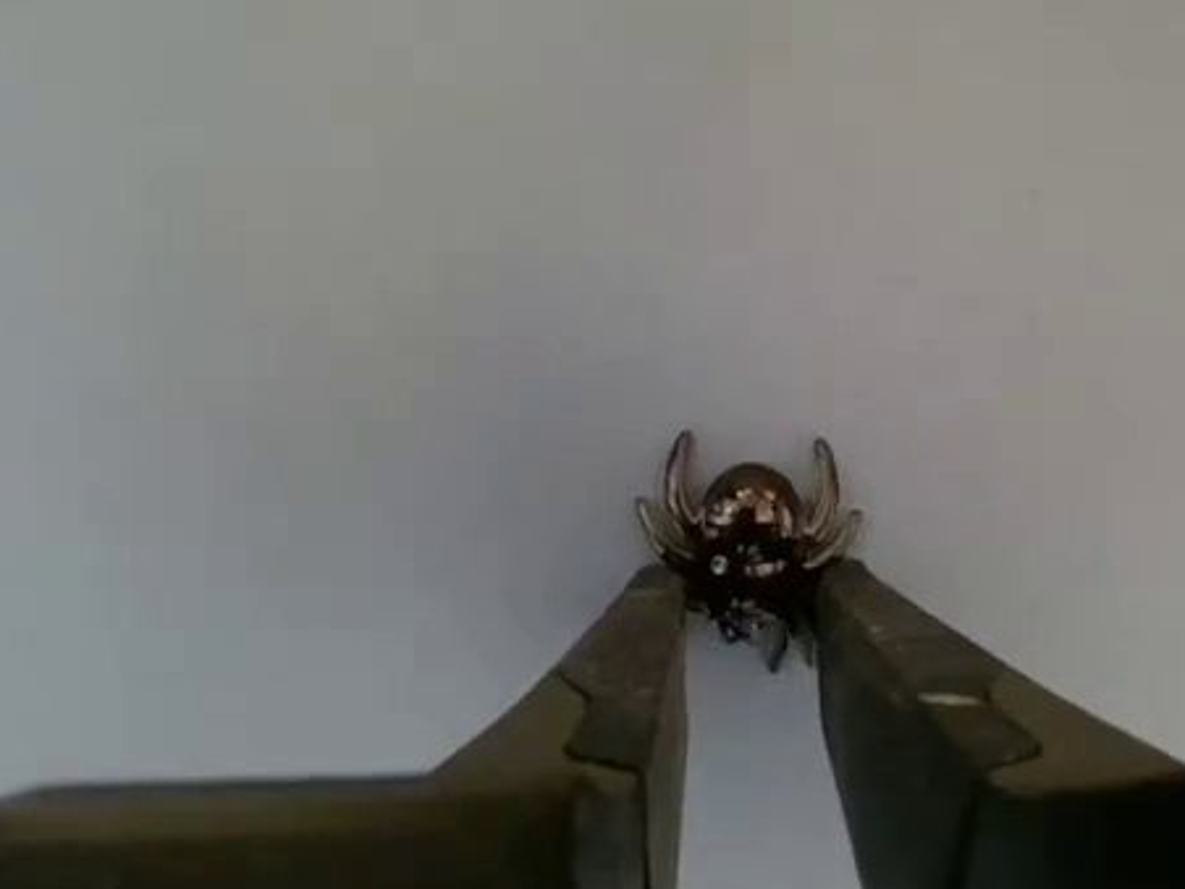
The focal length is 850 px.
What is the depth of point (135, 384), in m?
0.092
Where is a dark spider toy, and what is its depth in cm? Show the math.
Location: (745, 541)
Edges: (638, 498), (823, 564)
Apparent span = √((823 - 638)² + (564 - 498)²) = 196 px
True span ≈ 2.2 cm
Distance from the camera = focal length · true span / apparent span = 850 · 2.2 / 196 = 9.5 cm
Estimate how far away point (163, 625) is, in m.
0.097
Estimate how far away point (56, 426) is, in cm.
9.3
